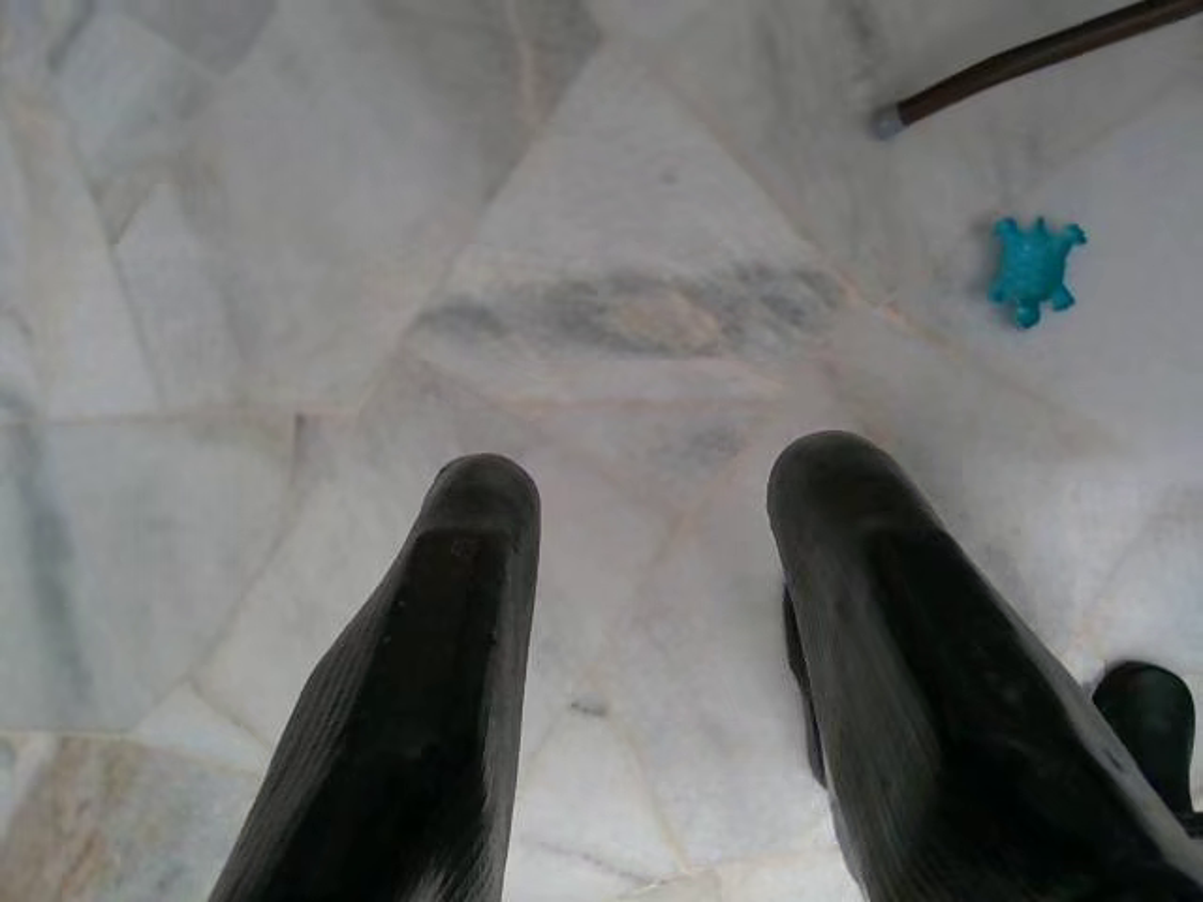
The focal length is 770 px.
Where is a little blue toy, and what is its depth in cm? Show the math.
Location: (1029, 277)
Edge pixels: (1032, 326), (1041, 218)
Span in pixels = sqrt((1041 - 1032)^2 + (326 - 218)^2) = 108 px
True span ≈ 8.9 cm
Depth = focal length * true span / span in pixels = 770 * 8.9 / 108 = 63.5 cm
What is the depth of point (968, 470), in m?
0.624
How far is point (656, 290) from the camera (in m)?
0.671
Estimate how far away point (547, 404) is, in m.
0.677
